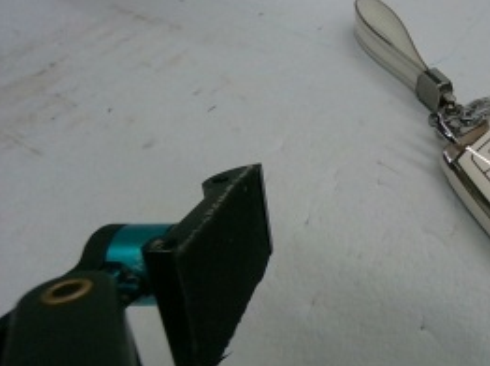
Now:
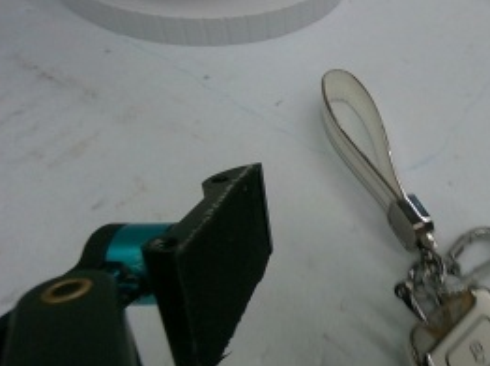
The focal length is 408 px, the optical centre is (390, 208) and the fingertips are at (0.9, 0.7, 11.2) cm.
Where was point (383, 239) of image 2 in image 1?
[412, 106]
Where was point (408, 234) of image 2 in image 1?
[434, 93]
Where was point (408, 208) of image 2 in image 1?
[432, 75]
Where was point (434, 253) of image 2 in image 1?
[456, 104]
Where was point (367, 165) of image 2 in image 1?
[397, 53]
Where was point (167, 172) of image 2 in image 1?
[243, 72]
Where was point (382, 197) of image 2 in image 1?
[410, 77]
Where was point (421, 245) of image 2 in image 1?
[444, 101]
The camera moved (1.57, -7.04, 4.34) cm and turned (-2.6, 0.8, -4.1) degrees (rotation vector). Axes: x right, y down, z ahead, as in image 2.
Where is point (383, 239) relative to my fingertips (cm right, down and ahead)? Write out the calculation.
In image 1: (412, 106)
Lens distortion: small
Without the rotation = (412, 106) rotated by (2.6, -0.8, 4.1) degrees = (415, 88)
Shift in y = 88 - 239 = -151 px
Pixels from centre = 88 - 208 = -120 px
Depth = (focal length · move down - pixels from centre · move ahead) / shift = (408 · (-7.04) - (-120) · 4.34) / (-151) = (-2872.32 - (-520.8)) / (-151) = -2351.52 / (-151) = 15.6 cm
Right of the camera = (x - centre x) · depth / focal length = (383 - 390) · 15.6 / 408 = -0.3 cm
Down from the camera = (y - centre y) · depth / focal length = (239 - 208) · 15.6 / 408 = 1.2 cm
Offset = (right, down, depth) - fingertips = (-0.3, 1.2, 15.6) - (0.9, 0.7, 11.2) = (-1.2, 0.5, 4.4) cm
Between the fingers? no
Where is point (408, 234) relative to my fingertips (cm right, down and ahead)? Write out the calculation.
In image 1: (434, 93)
Lens distortion: small
Without the rotation = (434, 93) rotated by (2.6, -0.8, 4.1) degrees = (438, 76)
Shift in y = 76 - 234 = -158 px
Pixels from centre = 76 - 208 = -132 px
Depth = (focal length · move down - pixels from centre · move ahead) / shift = (408 · (-7.04) - (-132) · 4.34) / (-158) = (-2872.32 - (-572.88)) / (-158) = -2299.44 / (-158) = 14.6 cm
Right of the camera = (x - centre x) · depth / focal length = (408 - 390) · 14.6 / 408 = 0.6 cm
Down from the camera = (y - centre y) · depth / focal length = (234 - 208) · 14.6 / 408 = 0.9 cm
Offset = (right, down, depth) - fingertips = (0.6, 0.9, 14.6) - (0.9, 0.7, 11.2) = (-0.3, 0.2, 3.4) cm
Between the fingers? no
